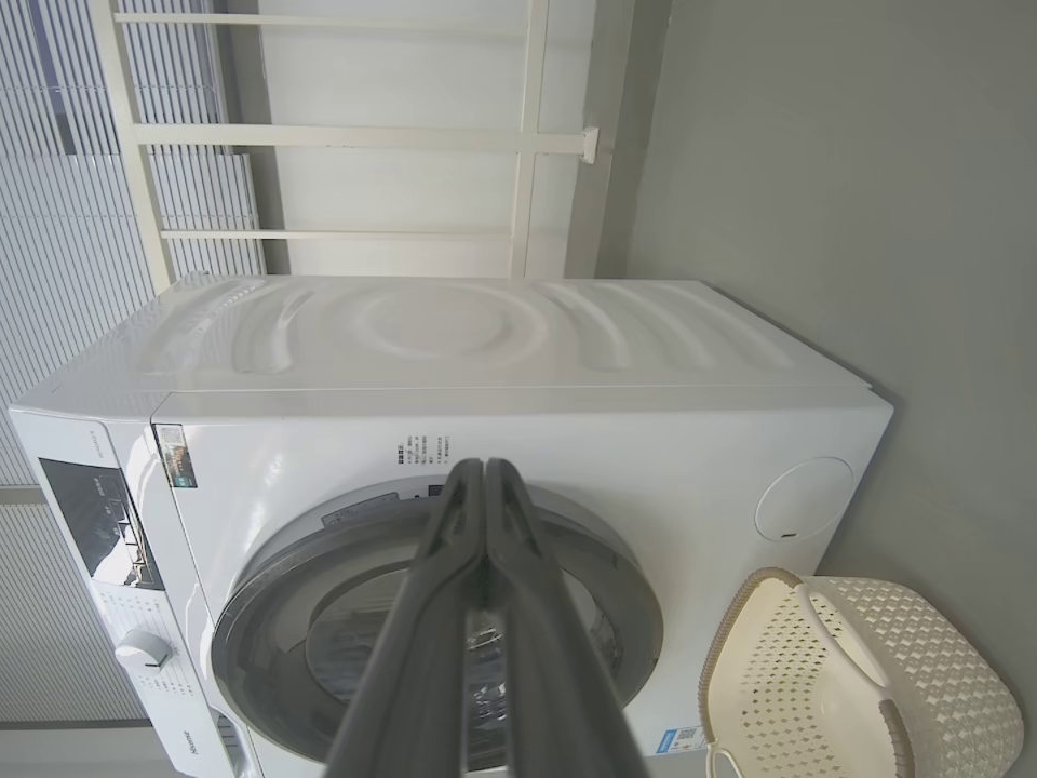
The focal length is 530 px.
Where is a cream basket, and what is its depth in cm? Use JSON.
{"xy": [957, 671], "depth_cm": 36.8}
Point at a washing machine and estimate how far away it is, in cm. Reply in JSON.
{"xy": [536, 432], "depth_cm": 43.6}
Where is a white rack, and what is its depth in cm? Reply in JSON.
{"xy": [385, 142], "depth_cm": 103.2}
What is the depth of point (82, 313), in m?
1.240
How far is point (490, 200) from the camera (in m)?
1.123
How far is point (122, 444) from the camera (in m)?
0.428
